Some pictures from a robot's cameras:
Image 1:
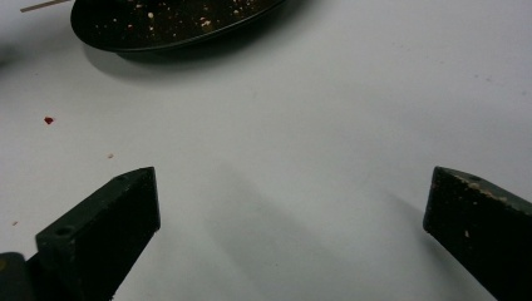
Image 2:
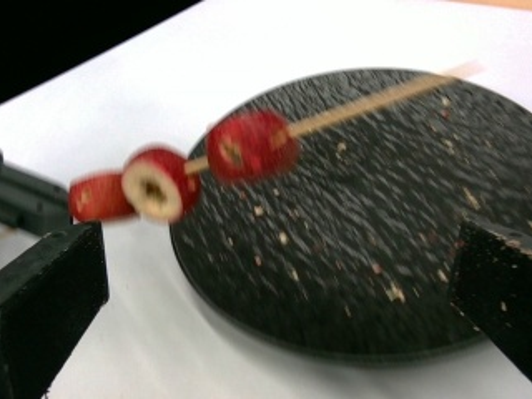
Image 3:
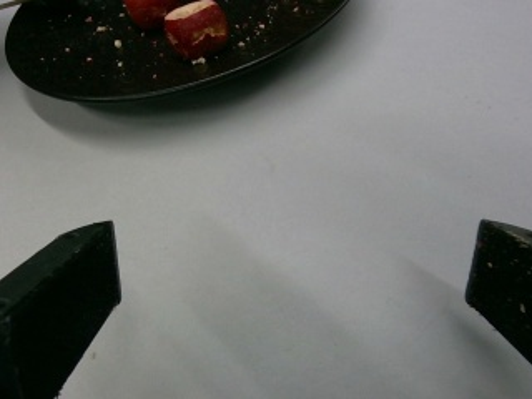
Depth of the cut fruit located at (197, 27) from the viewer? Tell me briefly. Estimated at 6.4 in.
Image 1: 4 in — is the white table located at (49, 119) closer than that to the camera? no
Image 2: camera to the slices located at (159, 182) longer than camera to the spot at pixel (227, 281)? no
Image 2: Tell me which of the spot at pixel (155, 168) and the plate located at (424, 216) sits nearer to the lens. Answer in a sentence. The spot at pixel (155, 168) is in front.
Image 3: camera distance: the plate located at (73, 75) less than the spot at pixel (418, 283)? no
